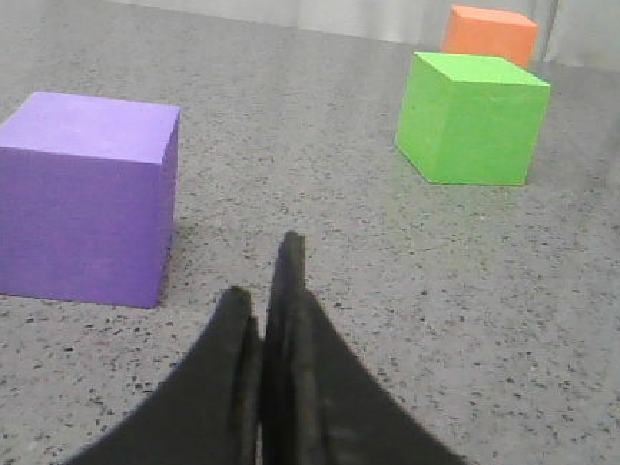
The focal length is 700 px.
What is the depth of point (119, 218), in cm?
24.7
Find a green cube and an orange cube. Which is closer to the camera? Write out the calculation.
Green cube: pixel (471, 118), depth ≈ 39.2 cm
Orange cube: pixel (490, 33), depth ≈ 57.5 cm
Comparison: 39.2 < 57.5
Closer: green cube
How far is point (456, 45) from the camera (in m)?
0.587
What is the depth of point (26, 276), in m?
0.256
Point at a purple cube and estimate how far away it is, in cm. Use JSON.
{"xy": [83, 198], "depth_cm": 24.4}
